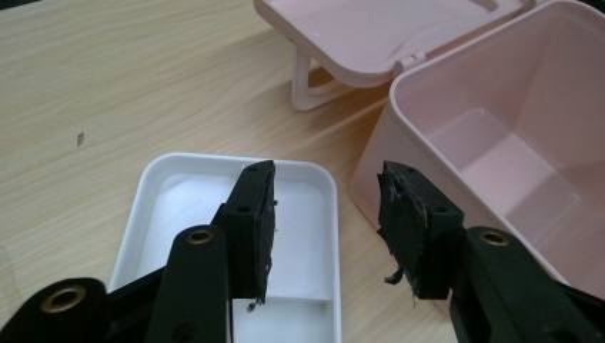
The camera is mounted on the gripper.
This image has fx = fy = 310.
So how far is the pink case at column 500, row 143 from pixel column 371, row 186?
Answer: ~0.187 m
Would you say pixel column 351, row 47 sits under 0.5 m away from the camera?
Answer: yes
Compute the depth of the pink case at column 500, row 143 in camera coordinates.
Answer: ~0.334 m
Along the viewing direction, how far away is pixel column 384, row 139?
Answer: ~0.200 m
does the white tray at column 167, row 207 exceed 0.1 m in distance from the camera
Answer: yes
Identify the one closer to the camera: pixel column 39, row 309 or pixel column 371, row 186.
Answer: pixel column 39, row 309
How far away does pixel column 103, row 87 sit from the point where this was shot?
Answer: ~0.317 m
